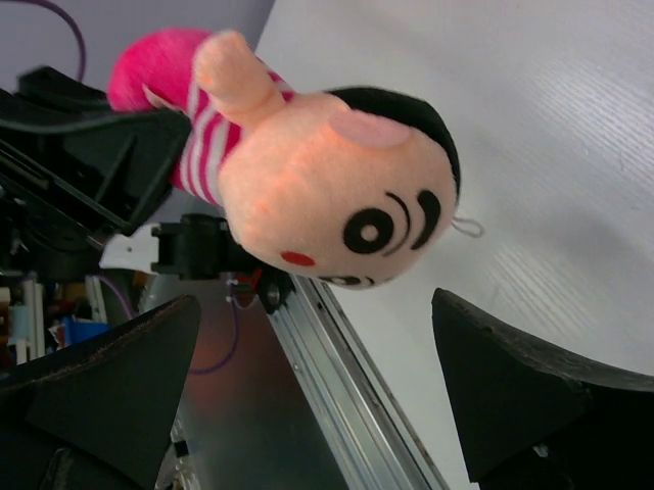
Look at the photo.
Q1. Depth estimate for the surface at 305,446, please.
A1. 52.4 centimeters

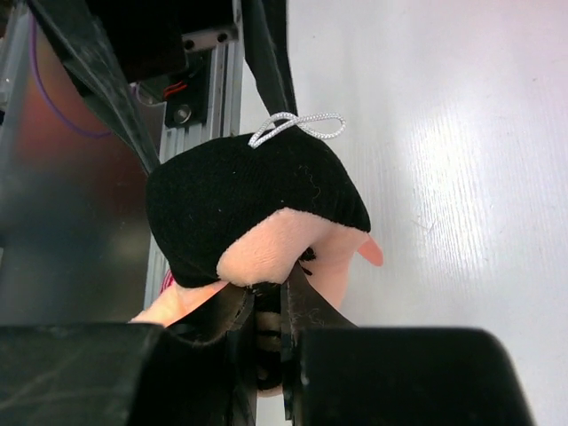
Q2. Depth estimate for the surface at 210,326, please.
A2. 7.5 centimeters

